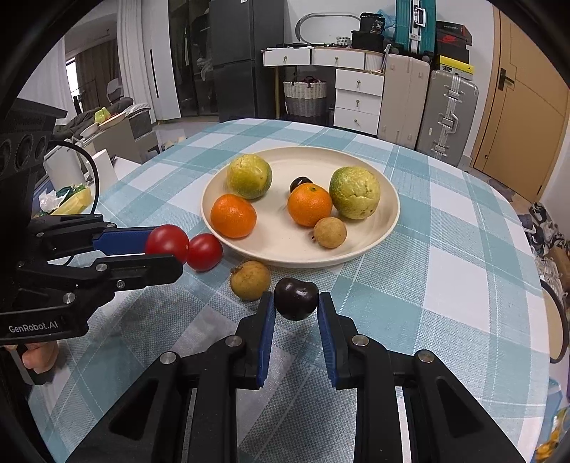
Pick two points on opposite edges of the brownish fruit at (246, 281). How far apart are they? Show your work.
Actual size ≈ 3.0 cm
Edge pixels: (234, 294), (265, 265)
Apparent size = sqrt((265 - 234)^2 + (294 - 265)^2) = 42 px
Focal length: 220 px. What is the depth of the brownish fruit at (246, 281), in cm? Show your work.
Depth = focal length * actual size / apparent size = 220 * 3.0 / 42 = 15.7 cm
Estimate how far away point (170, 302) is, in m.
0.159
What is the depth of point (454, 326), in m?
0.140
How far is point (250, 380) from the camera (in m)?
0.064
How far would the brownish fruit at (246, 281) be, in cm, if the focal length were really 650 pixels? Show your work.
Depth = focal length * actual size / apparent size = 650 * 3.0 / 42 = 46.4 cm
